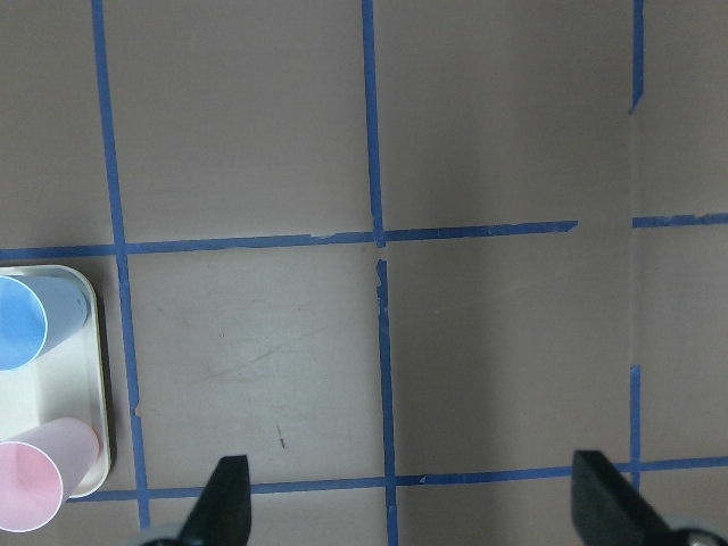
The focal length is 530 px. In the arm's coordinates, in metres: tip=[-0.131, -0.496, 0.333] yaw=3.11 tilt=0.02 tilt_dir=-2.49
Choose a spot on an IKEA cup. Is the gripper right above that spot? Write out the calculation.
IKEA cup: at (43, 309)
Spot straight below the gripper: (376, 301)
Gap right in the picture ≈ -0.261 m
Gap up in the picture ≈ 0.010 m
Picture right, in the arm's axes = (cos(yaw), sin(yaw)) = (cos(3.11), sin(3.11)) = (-1.000, 0.032)
Picture up, in the arm's axes = (-sin(yaw), cos(yaw)) = (-0.032, -1.000)
Move = gap right × picture right + gap up × picture up = -0.261 × (-1.000, 0.032) + 0.010 × (-0.032, -1.000) = (0.261, -0.018) m
Goal = tip + move = (-0.131, -0.496) + (0.261, -0.018) = (0.130, -0.514) m
Length of the move = √(0.261² + (-0.018)²) = 0.262 m
Lined up (within 0.02 m)? 0.262 ≥ 0.02, so no
